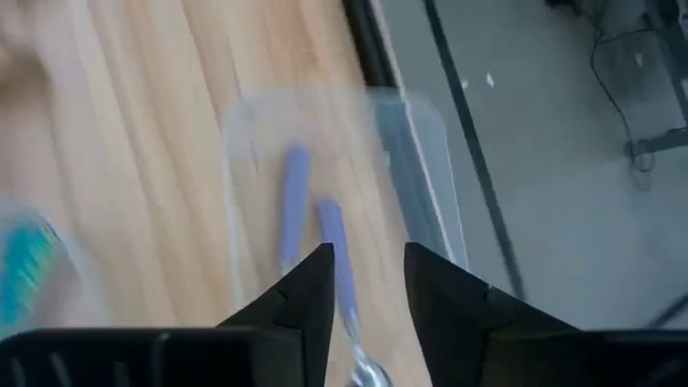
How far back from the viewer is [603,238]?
1812 mm

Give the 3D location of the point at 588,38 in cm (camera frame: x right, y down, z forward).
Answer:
(145.1, -93.3, 202.9)

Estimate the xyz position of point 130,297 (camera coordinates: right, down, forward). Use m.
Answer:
(-0.127, 0.060, 0.208)

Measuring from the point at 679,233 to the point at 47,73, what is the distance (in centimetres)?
295.0

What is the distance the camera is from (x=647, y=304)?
188.9 cm

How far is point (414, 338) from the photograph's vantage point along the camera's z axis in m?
0.286

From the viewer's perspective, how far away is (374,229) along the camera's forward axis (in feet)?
0.939

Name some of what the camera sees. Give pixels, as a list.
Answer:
- clear tub (418,140)

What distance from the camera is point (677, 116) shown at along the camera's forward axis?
7.222ft

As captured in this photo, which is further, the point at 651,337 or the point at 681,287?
the point at 681,287

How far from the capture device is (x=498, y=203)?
1541 millimetres

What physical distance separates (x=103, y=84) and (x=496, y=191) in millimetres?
1570

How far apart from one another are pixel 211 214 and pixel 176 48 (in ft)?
0.392

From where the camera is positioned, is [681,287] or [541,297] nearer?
[541,297]

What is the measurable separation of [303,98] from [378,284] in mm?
161

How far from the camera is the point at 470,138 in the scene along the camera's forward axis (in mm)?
1513

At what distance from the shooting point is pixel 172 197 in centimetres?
22.7

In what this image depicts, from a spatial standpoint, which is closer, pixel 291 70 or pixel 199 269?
pixel 199 269
